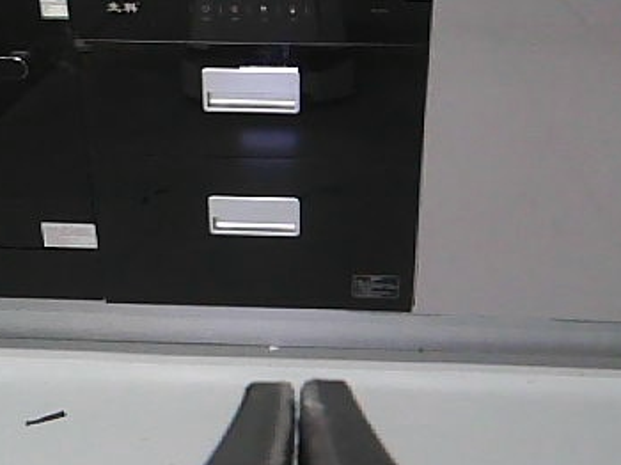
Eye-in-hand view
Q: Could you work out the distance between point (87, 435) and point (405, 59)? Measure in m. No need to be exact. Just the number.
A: 0.8
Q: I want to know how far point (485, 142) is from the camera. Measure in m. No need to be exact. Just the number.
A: 1.5
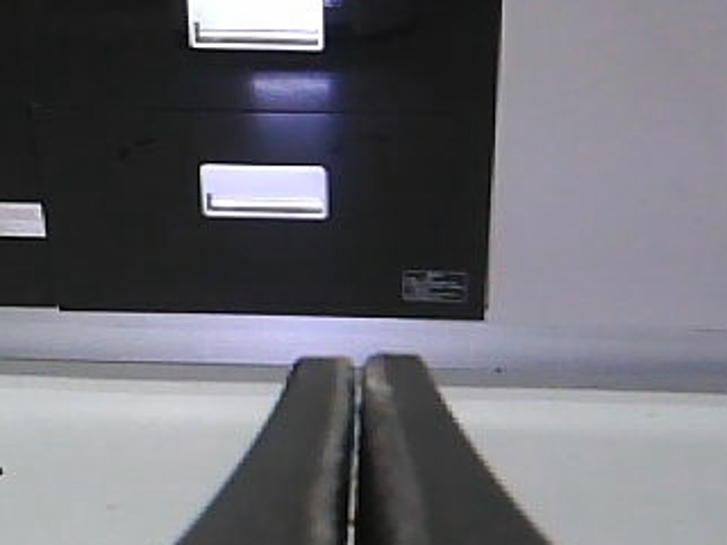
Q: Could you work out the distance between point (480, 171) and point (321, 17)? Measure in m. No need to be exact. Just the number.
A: 0.3
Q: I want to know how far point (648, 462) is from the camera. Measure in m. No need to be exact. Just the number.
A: 1.5
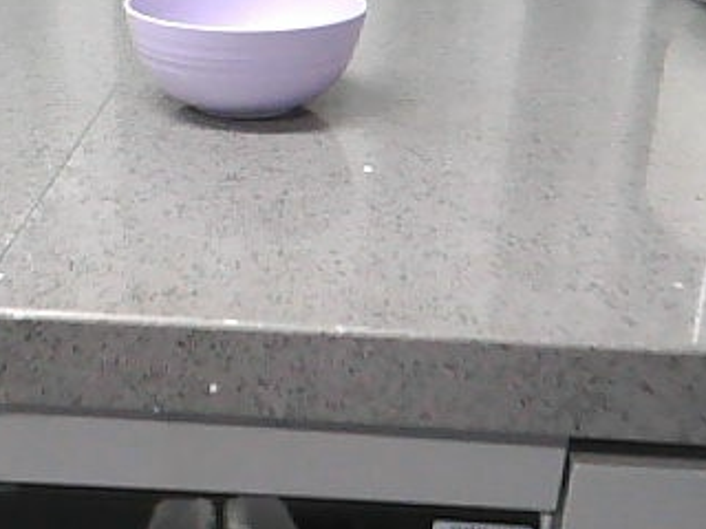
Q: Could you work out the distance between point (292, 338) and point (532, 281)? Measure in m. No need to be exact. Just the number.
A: 0.1
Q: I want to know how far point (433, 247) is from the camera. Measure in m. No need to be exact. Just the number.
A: 0.5
